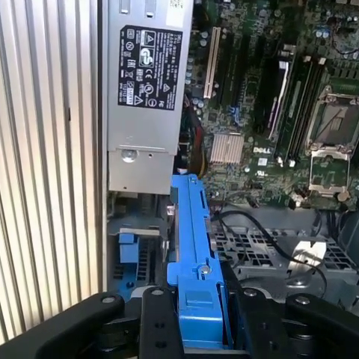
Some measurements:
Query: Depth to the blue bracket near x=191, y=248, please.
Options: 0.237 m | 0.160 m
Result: 0.160 m
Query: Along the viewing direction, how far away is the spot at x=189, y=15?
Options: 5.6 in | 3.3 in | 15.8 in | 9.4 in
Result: 9.4 in
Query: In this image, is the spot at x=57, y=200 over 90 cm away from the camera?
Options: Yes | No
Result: No
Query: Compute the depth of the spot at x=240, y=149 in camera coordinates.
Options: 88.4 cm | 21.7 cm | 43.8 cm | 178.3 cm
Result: 43.8 cm
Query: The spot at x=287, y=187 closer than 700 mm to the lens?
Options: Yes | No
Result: Yes
